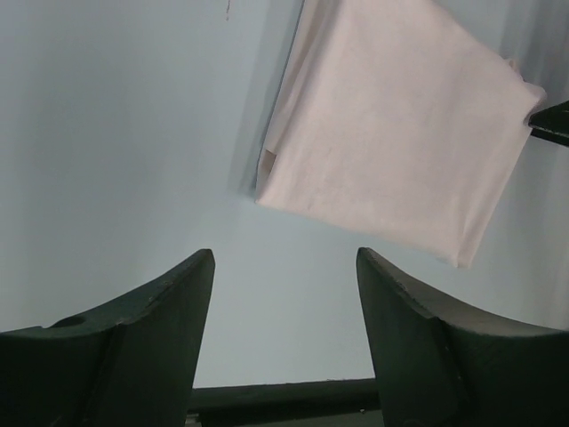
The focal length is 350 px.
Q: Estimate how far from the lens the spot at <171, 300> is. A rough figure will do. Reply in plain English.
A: The spot at <171, 300> is at a depth of 9 centimeters.
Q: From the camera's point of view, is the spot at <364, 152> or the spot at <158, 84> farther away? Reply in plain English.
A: Of the two, the spot at <158, 84> and the spot at <364, 152>, the farther is the spot at <364, 152>.
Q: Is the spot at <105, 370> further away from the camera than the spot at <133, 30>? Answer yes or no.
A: no
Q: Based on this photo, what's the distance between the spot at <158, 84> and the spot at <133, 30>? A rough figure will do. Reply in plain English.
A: Going straight from the spot at <158, 84> to the spot at <133, 30> covers 4 centimeters.
